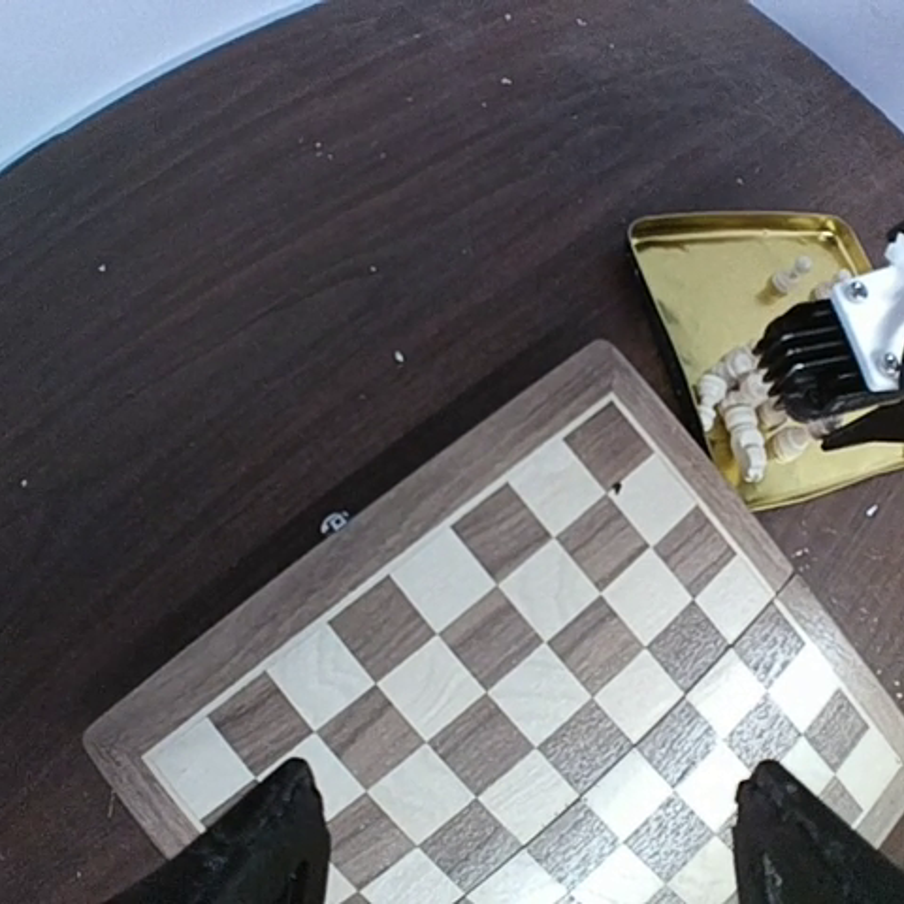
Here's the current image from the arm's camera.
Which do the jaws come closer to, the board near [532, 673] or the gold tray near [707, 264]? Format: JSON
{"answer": "board"}
